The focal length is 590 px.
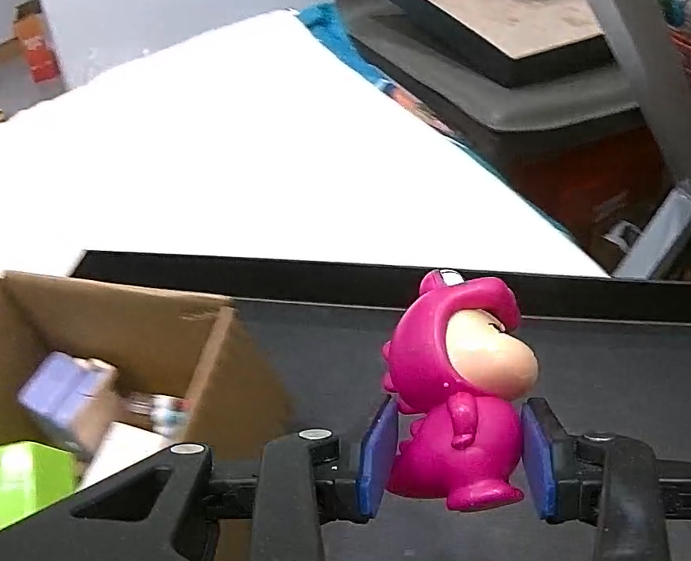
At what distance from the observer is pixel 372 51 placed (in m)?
0.662

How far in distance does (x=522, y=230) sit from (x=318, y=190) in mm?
151

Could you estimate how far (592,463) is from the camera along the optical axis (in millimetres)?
90

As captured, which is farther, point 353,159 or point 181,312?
point 353,159

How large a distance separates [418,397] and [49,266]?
392 mm

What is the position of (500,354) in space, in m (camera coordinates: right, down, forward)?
(0.033, 0.016, 0.123)

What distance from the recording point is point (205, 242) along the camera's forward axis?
410mm

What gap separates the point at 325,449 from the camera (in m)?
0.100

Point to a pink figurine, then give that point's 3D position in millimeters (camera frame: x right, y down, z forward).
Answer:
(456, 405), at (22, 26, 119)

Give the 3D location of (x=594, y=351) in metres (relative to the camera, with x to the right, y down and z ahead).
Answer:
(0.129, 0.038, 0.289)

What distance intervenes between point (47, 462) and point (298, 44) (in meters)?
0.517

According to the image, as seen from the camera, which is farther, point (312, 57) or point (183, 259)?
point (312, 57)

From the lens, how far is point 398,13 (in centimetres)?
73.8

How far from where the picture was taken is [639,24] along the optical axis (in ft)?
1.179

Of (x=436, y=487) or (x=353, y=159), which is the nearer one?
(x=436, y=487)

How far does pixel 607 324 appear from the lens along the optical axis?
29.8 cm

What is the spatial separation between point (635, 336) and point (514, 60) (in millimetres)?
317

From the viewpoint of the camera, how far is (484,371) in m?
0.122
